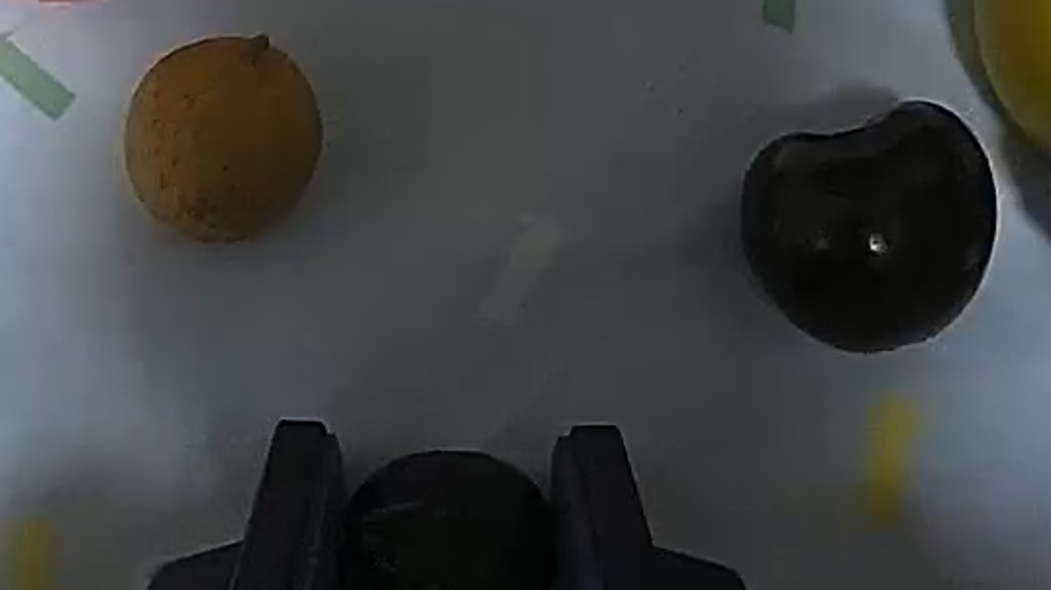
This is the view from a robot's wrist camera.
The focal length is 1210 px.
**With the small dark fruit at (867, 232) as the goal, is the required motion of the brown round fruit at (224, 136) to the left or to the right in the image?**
Right.

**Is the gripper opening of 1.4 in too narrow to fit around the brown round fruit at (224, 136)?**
No.

